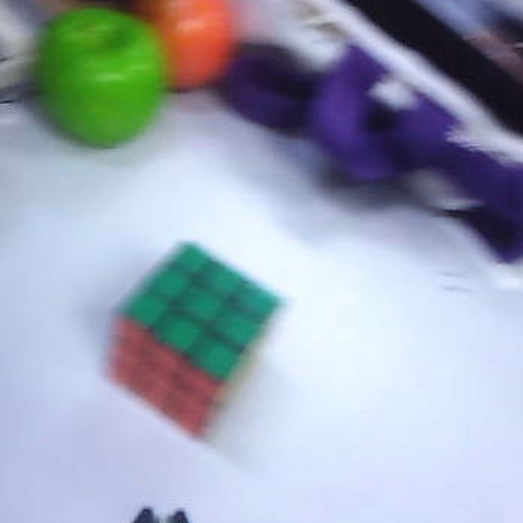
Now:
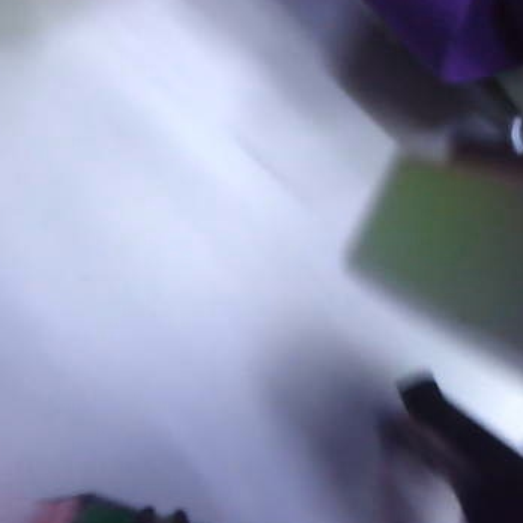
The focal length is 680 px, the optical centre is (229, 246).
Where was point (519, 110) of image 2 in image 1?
[420, 204]
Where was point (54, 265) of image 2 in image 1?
[152, 252]
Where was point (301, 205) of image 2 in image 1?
[279, 239]
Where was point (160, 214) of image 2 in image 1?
[203, 237]
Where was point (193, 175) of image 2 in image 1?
[221, 222]
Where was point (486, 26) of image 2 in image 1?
[376, 152]
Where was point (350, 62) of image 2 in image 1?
[314, 178]
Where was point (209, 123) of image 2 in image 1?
[232, 202]
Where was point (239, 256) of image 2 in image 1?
[243, 257]
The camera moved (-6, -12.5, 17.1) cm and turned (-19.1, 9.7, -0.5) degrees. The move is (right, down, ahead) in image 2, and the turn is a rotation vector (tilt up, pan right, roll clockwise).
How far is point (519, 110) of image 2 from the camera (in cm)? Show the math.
Same point in image 1: (420, 204)
Lens distortion: small
With the camera's turn undone = (420, 204) rotated by (19.1, -9.7, 0.5) degrees = (311, -31)
Parallax in x = 311 - 519 = -208 px
Pixels from centre = 311 - 229 = 82 px
Depth = (focal length * move right - pixels from centre * move ahead) / parallax = (680 * (-6) - 82 * 17.1) / (-208) = (-4080 - 1402.2) / (-208) = -5482.2 / (-208) = 26.4 cm
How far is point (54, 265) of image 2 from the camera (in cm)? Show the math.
Same point in image 1: (152, 252)
Lens distortion: small
With the camera's turn undone = (152, 252) rotated by (19.1, -9.7, 0.5) degrees = (24, 11)
Parallax in y = 11 - 265 = -254 px
Pixels from centre = 11 - 246 = -235 px
Depth = (focal length * move down - pixels from centre * move ahead) / parallax = (680 * (-12.5) - (-235) * 17.1) / (-254) = (-8500 - (-4018.5)) / (-254) = -4481.5 / (-254) = 17.6 cm
